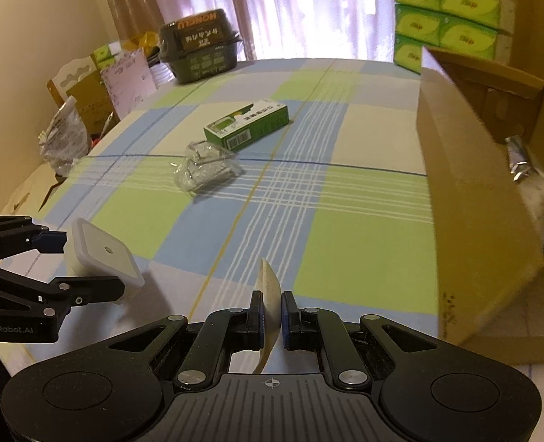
Work out how far the pale spoon at (267, 290) is from the open cardboard box at (471, 197). Use cm. Just the number.
Answer:
13.8
Give an estimate of the distance between pixel (168, 324) and pixel (66, 331). Use cm. Just the number.
Answer:
24.1
How far from pixel (256, 338) is pixel (182, 166)? Use cm. Just the number.
Answer:
32.0
What's the distance from my viewpoint to the open cardboard box at (471, 197)? Use cm. Just the number.
Answer:
14.0
Give me the range from the camera to the pale spoon at (267, 290). Use cm. Just the number.
Answer:
12.6
For pixel (446, 215) and pixel (49, 141), which is farther from the camera?
Answer:
pixel (49, 141)
